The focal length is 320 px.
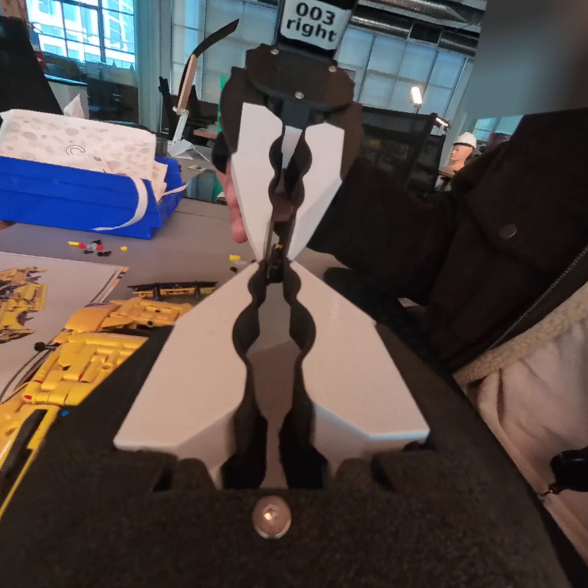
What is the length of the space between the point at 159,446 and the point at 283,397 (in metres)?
0.242

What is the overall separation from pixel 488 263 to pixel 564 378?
124 millimetres

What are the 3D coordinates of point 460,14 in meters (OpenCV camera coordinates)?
(2.337, -3.955, 4.654)

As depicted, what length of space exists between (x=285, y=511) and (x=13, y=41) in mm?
1766

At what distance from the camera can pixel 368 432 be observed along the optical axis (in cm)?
6.7

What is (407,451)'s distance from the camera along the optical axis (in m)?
0.064

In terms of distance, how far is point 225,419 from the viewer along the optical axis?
0.068m

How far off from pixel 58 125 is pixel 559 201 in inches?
28.68

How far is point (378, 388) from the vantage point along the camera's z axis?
77 millimetres

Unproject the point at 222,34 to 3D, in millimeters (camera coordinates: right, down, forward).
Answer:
(-318, -1130, 1383)

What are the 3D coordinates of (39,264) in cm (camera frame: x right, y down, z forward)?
(-33.3, -3.9, 40.1)

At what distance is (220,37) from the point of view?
1.390 meters

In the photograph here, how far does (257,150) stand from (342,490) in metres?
0.169

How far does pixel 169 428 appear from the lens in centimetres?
6.5

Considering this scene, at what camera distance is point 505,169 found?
1.129 ft

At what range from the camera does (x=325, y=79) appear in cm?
21.1

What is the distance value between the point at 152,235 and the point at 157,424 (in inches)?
20.85

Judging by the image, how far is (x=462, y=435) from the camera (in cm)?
6.7
